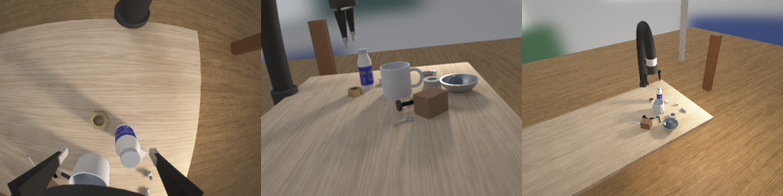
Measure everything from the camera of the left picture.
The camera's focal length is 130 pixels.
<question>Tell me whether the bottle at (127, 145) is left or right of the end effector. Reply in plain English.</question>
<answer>The lateral correction needed for the bottle at (127, 145) is to the right.</answer>
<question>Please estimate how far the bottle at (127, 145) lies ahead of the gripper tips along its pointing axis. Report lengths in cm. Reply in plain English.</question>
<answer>For the fingertips to be even with the bottle at (127, 145), the arm must advance 4.6 centimetres.</answer>
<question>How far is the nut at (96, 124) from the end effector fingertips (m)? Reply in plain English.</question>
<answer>The gap between the jaw tips and the nut at (96, 124) is about 0.148 metres.</answer>
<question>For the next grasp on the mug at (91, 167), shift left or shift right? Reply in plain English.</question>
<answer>Horizontally, the mug at (91, 167) is offset from the gripper to the left.</answer>
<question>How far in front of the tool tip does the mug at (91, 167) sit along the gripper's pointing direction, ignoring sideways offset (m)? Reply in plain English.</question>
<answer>The along-axis distance from the fingertips to the mug at (91, 167) works out to 0.091 metres.</answer>
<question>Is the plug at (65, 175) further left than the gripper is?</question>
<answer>yes</answer>
